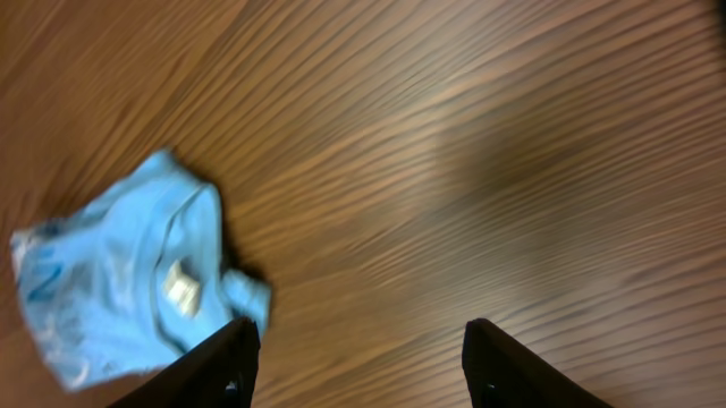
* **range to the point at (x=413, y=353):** 30.0 centimeters.
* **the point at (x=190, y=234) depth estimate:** 30.1 centimeters.
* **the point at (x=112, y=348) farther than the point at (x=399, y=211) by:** 4.5 centimeters.
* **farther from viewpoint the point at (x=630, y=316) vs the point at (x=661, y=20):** The point at (x=630, y=316).
